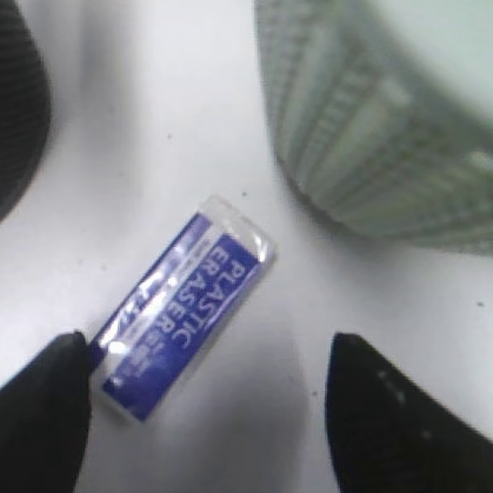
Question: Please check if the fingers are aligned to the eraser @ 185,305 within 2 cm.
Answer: yes

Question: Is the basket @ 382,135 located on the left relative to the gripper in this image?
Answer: no

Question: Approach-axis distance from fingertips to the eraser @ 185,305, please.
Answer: 15 mm in the pointing direction.

